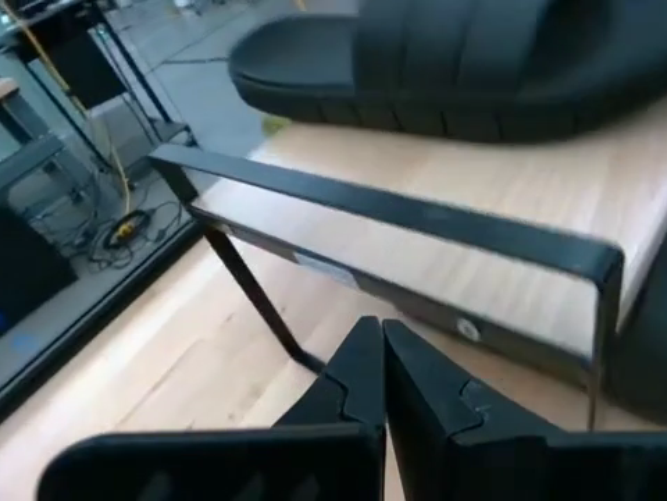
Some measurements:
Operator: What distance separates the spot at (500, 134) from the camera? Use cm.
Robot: approx. 18.2 centimeters
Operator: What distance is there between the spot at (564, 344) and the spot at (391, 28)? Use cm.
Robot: approx. 14.2 centimeters
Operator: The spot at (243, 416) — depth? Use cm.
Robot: approx. 31.2 centimeters
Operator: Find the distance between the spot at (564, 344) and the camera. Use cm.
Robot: approx. 11.9 centimeters
